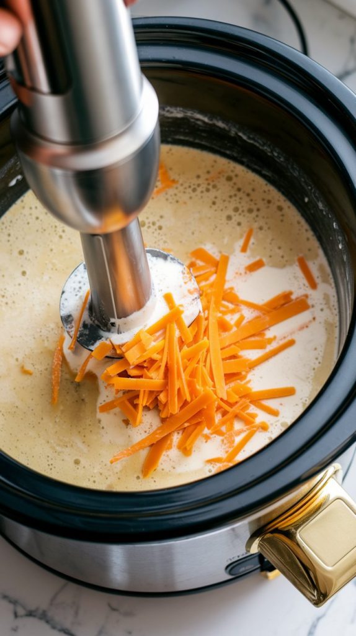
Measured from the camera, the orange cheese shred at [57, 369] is 33 in away.
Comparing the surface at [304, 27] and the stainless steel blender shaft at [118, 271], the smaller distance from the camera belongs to the stainless steel blender shaft at [118, 271].
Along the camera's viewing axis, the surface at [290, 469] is 27 in out.
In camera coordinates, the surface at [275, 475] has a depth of 27 in.
